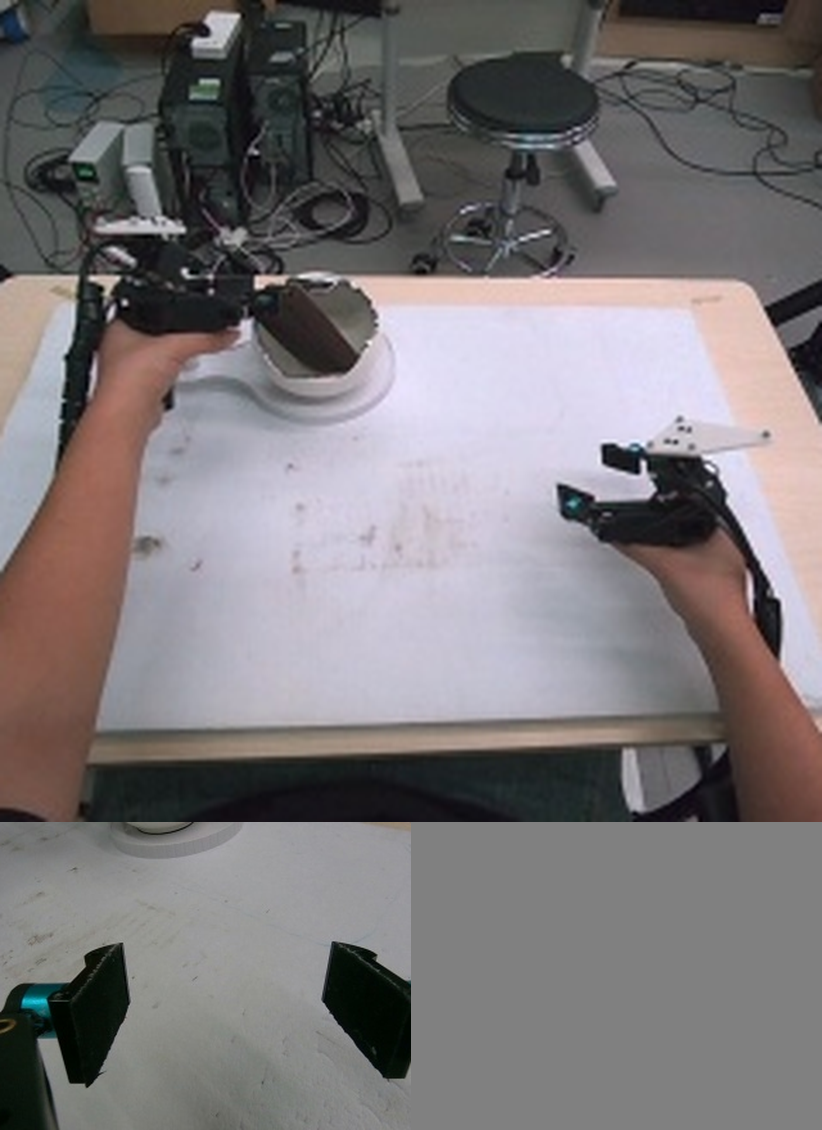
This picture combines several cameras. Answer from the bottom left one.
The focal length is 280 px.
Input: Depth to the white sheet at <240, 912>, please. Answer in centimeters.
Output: 23.1 cm.
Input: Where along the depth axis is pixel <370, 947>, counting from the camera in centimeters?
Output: 19.2 cm.
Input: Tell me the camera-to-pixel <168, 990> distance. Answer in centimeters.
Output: 18.6 cm.
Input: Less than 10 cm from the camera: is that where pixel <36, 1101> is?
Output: Yes.
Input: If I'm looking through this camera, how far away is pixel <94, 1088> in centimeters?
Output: 14.8 cm.
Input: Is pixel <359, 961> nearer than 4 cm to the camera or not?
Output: No.
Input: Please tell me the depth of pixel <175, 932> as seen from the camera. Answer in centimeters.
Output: 22.3 cm.
